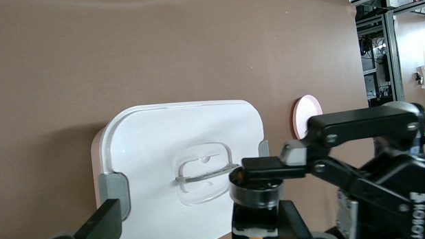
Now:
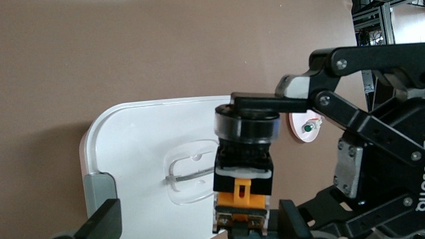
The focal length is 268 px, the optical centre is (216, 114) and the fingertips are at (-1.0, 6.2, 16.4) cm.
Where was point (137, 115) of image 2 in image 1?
[149, 118]
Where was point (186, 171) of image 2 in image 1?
[195, 172]
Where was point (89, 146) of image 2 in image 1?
[104, 147]
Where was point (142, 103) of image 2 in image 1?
[153, 106]
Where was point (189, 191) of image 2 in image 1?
[197, 192]
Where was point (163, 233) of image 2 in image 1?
[173, 232]
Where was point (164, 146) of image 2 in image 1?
[174, 148]
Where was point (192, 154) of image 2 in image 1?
[200, 156]
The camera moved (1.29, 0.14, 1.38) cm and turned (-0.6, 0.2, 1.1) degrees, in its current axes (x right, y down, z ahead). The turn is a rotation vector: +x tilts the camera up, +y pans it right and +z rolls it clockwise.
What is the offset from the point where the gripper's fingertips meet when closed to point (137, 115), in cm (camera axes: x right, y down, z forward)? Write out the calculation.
Match in image 1: (149, 118)
Lens distortion: small, but the parallax is too slight for a reliable depth
Depth by eye ~ 37.0 cm
Right of the camera = (x - centre x) * depth / focal length = (137 - 216) * 37.0 / 268 = -10.9 cm
Down from the camera = (y - centre y) * depth / focal length = (115 - 114) * 37.0 / 268 = 0.1 cm
Offset = (right, down, depth) - fingertips = (-10.9, 0.1, 37.0) - (-1.0, 6.2, 16.4) = (-9.9, -6.1, 20.6) cm
Between the fingers? no
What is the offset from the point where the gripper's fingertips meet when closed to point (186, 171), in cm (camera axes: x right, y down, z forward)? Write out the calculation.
Match in image 1: (195, 172)
Lens distortion: small
Without the rotation = (195, 172) rotated by (0.6, -0.2, -1.1) degrees = (195, 169)
Parallax in x = 195 - 186 = 9 px, too small to triangulate
Depth by eye ~ 41.8 cm
Right of the camera = (x - centre x) * depth / focal length = (186 - 216) * 41.8 / 268 = -4.7 cm
Down from the camera = (y - centre y) * depth / focal length = (171 - 114) * 41.8 / 268 = 8.9 cm
Offset = (right, down, depth) - fingertips = (-4.7, 8.9, 41.8) - (-1.0, 6.2, 16.4) = (-3.7, 2.7, 25.4) cm
Between the fingers? no
